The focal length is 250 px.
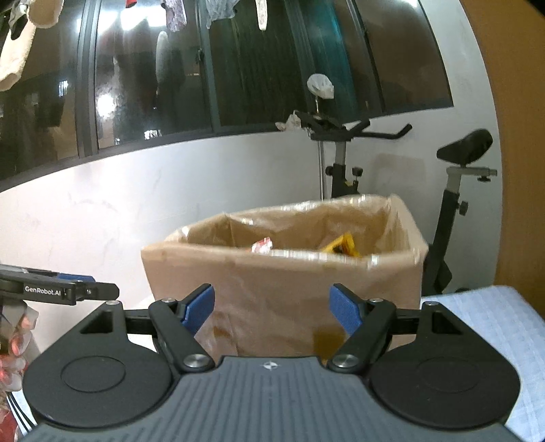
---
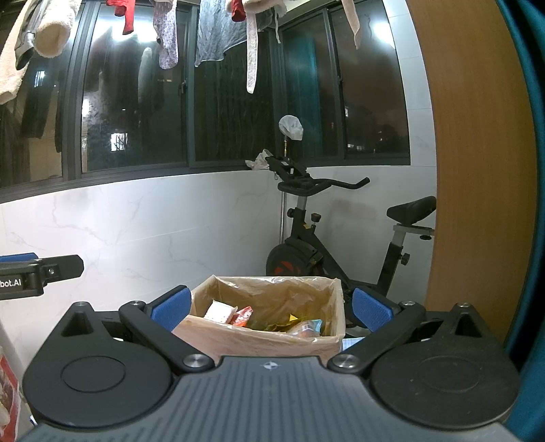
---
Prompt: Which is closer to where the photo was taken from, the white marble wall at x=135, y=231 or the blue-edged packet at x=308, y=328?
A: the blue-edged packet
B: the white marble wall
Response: A

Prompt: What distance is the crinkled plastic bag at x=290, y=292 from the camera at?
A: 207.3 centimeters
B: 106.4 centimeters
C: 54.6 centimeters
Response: C

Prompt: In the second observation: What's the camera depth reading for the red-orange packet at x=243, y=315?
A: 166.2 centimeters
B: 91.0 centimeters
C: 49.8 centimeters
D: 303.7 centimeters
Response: C

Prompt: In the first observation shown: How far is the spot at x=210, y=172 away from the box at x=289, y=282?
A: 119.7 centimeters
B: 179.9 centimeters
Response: A

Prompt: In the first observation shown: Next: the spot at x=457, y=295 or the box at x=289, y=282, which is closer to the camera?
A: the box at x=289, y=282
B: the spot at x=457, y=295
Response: A

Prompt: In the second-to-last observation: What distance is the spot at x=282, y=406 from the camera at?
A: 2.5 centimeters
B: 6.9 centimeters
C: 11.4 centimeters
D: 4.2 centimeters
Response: D

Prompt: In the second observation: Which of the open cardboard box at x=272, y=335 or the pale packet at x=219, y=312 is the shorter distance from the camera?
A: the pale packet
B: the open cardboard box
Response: B

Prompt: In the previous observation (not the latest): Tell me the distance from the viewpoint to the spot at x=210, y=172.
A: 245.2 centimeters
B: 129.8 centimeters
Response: B

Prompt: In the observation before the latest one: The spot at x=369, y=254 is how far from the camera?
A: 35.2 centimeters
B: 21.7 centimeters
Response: A

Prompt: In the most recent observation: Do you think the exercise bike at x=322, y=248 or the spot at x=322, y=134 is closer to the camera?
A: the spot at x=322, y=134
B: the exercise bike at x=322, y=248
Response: B

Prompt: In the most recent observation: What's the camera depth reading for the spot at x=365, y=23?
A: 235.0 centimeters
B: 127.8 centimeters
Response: B

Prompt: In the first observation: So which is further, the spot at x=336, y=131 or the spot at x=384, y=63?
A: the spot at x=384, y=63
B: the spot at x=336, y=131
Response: A

